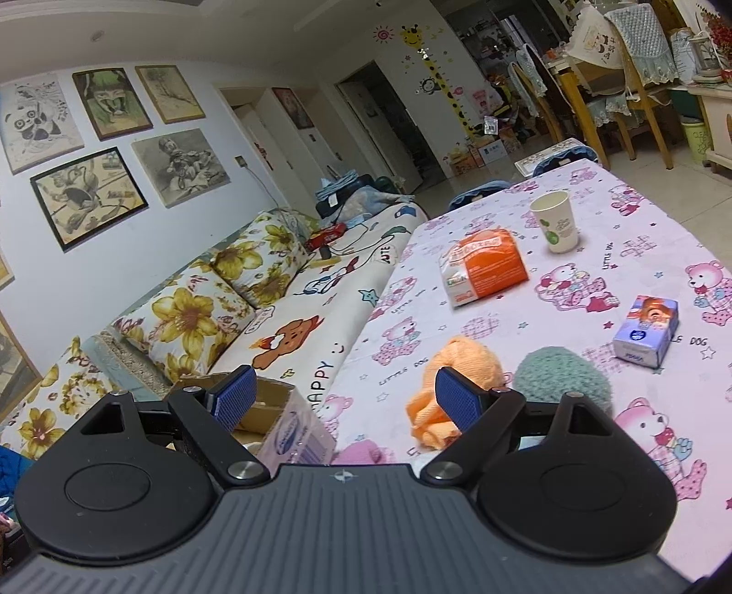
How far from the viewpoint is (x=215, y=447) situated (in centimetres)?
6.8

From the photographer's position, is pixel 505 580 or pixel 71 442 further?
pixel 71 442

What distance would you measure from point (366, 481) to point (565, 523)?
0.120 feet

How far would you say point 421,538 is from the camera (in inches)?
1.72

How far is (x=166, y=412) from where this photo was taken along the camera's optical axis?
0.085 meters

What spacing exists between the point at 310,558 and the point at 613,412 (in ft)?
0.761

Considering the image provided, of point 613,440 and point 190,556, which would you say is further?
point 613,440

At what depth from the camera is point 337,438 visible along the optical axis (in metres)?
0.333

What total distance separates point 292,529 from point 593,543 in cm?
4.9

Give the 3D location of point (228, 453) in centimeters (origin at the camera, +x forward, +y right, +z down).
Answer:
(6.7, -2.5, 3.2)

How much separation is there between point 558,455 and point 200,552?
0.068 metres

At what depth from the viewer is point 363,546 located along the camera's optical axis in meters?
0.043

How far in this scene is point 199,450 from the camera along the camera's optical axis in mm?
68

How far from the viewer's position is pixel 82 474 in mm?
48

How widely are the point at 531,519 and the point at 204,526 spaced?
0.176ft

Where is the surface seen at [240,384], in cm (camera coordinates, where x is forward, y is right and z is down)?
(12.1, -3.9, 3.0)

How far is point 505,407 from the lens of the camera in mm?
84

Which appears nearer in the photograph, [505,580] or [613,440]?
[505,580]

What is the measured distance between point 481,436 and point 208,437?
0.203ft

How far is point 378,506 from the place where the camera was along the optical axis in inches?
1.99

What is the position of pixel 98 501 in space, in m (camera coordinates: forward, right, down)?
(0.043, -0.044, 0.035)
